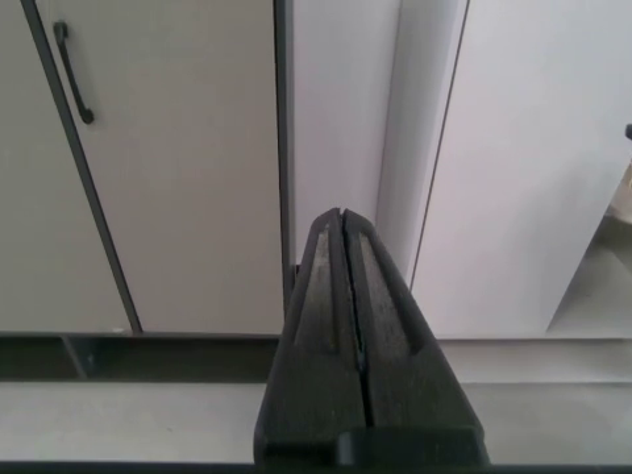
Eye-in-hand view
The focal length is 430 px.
Given 310 millimeters, is the surface at x=8, y=152 nearer the camera than that? (Y/N)
N

At what distance from the camera does the surface at x=187, y=387 appear? No need to be exact.
Approximately 770 millimeters

distance from the surface at x=166, y=282 to the surface at x=174, y=298? No need to be exact.
Approximately 33 millimeters

How long would a straight line from the surface at x=187, y=387 to the surface at x=253, y=84 be? No need to be exact.
Approximately 561 millimeters

How much distance lies between the surface at x=57, y=435 and the surface at x=0, y=46, point to point? No need to be exact.
Approximately 602 millimeters

Report the depth value at the surface at x=253, y=84. No need to be exact.
Approximately 453 millimeters

